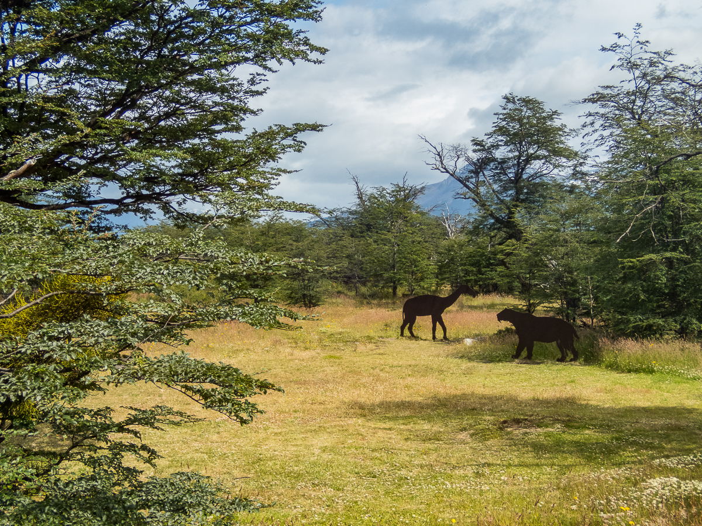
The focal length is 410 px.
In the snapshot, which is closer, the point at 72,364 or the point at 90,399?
the point at 72,364

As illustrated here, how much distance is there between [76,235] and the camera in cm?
469

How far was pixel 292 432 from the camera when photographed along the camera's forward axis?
8.41 meters

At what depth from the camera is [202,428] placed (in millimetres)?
8750

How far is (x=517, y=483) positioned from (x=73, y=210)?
674 centimetres

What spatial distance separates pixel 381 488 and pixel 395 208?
28439 millimetres

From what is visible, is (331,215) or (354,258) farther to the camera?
(354,258)

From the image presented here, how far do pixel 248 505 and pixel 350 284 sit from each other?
1370 inches

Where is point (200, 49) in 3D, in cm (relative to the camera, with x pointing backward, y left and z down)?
(-985, 362, -512)

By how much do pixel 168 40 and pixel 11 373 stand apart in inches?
373

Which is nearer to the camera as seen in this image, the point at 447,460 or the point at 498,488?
the point at 498,488

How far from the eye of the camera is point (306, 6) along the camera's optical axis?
10758 millimetres

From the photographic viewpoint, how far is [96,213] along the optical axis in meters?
5.23

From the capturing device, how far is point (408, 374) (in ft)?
42.4

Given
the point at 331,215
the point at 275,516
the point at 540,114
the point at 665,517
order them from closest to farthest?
the point at 665,517 < the point at 275,516 < the point at 331,215 < the point at 540,114

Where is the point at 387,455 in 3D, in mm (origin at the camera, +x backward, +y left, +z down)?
(-7043, -628, 3309)

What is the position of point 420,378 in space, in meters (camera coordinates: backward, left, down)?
(-12.41, -2.11, 3.49)

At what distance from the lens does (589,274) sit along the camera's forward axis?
47.4 ft

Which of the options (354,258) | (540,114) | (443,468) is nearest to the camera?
(443,468)

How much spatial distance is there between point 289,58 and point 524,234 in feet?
48.0

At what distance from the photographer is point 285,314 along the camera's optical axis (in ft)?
14.7

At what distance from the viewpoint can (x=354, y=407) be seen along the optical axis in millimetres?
9945

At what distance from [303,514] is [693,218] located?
46.2 ft
